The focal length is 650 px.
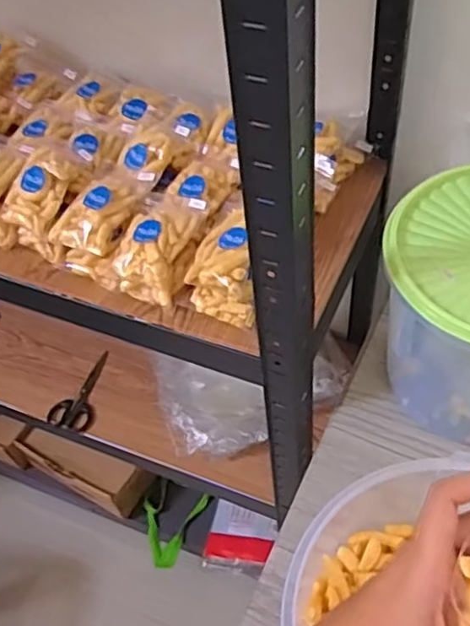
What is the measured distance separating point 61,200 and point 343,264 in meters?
0.30

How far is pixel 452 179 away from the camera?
60.8 cm

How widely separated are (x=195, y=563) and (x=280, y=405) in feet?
2.38

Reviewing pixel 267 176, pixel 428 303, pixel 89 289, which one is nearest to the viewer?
pixel 267 176

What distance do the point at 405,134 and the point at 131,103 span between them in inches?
12.35

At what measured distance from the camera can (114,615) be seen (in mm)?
1243

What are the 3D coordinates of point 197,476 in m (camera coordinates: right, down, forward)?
(-0.055, 0.246, 0.964)

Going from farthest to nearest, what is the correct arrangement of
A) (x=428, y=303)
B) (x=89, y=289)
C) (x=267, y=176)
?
(x=89, y=289) > (x=428, y=303) > (x=267, y=176)

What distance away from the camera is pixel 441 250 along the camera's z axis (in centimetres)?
55.5

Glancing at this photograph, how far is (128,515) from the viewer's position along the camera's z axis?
1.29m

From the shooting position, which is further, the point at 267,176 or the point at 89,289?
the point at 89,289

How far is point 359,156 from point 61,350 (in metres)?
0.63

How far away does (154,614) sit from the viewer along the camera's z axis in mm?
1231

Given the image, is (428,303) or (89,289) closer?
(428,303)

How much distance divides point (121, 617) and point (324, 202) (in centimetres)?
94.0

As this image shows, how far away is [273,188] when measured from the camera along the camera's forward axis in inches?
17.25

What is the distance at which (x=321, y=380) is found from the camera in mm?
979

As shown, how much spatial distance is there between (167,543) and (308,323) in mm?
850

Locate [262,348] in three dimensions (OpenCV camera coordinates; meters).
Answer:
(0.026, 0.033, 0.587)

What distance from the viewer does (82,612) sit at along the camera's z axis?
4.156 ft

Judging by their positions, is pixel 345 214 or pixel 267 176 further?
pixel 345 214

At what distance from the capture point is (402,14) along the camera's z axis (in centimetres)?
63.8

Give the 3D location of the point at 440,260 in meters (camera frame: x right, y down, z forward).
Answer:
(0.171, -0.042, 0.545)
